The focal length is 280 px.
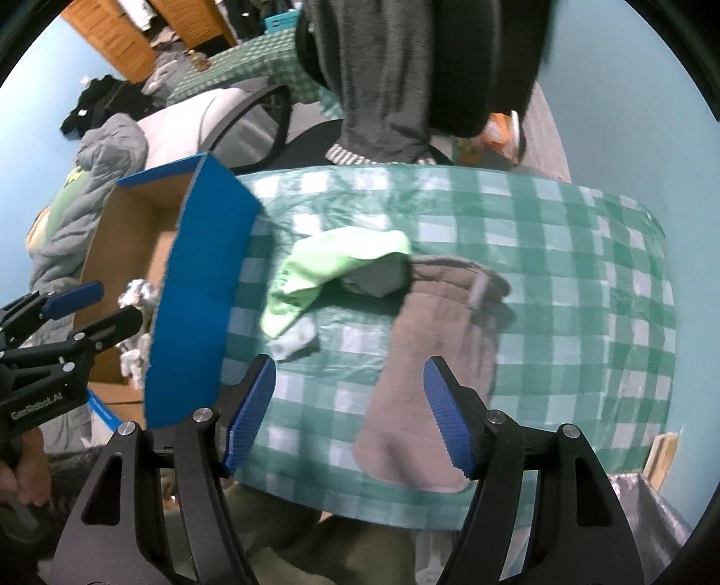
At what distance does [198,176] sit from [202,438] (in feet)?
0.767

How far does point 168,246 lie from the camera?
35.6 centimetres

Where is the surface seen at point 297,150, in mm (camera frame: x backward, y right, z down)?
(-621, -128, -352)

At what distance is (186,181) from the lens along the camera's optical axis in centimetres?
27.4

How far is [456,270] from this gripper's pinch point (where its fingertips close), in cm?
11.6

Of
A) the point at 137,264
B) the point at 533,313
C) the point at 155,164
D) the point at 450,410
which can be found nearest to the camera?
the point at 450,410

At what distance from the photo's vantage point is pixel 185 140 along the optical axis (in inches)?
32.25

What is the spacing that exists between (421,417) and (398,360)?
0.053 metres

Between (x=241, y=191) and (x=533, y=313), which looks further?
(x=241, y=191)

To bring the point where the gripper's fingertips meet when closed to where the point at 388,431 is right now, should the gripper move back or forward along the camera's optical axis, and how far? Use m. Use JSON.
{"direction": "forward", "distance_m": 0.076}

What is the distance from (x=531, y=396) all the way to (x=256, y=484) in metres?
0.305

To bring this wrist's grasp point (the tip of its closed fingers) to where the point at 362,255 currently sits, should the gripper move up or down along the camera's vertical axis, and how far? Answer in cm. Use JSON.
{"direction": "up", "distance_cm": 6.3}

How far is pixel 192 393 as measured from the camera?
0.238m

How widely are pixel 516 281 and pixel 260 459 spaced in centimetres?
32.5

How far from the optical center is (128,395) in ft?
0.933

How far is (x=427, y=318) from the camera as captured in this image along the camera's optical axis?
20.2 cm

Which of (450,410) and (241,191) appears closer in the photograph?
(450,410)

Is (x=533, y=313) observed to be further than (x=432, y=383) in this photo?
Yes

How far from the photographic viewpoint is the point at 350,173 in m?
0.303

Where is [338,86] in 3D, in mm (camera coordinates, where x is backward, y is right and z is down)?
(-491, -22, -454)

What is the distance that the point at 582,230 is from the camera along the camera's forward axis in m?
0.223

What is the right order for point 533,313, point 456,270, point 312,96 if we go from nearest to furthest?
point 456,270 → point 533,313 → point 312,96

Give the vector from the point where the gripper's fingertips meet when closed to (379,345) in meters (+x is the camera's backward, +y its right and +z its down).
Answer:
(-0.125, 0.027, 0.014)

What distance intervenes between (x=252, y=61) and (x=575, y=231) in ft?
5.250

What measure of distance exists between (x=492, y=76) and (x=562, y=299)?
324mm

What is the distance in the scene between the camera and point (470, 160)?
2.294ft

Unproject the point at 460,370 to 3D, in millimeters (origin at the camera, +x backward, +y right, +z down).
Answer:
(-198, 87, 61)
